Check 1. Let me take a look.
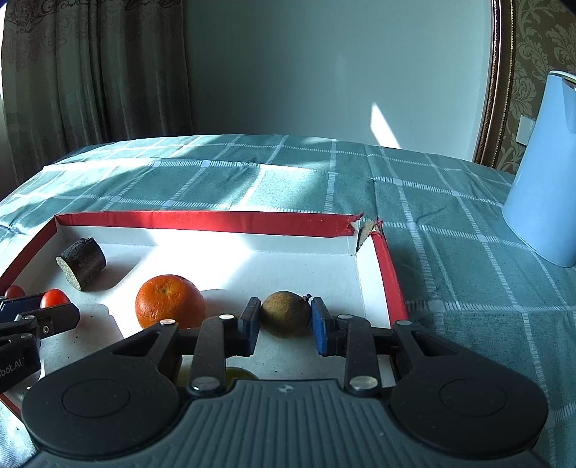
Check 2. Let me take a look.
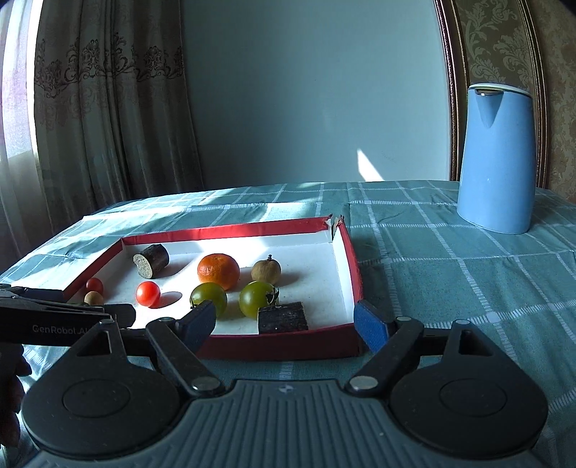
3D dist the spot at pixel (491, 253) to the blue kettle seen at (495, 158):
15 cm
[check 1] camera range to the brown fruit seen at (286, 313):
13 cm
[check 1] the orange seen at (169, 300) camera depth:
14 cm
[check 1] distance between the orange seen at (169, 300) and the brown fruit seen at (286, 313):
7 cm
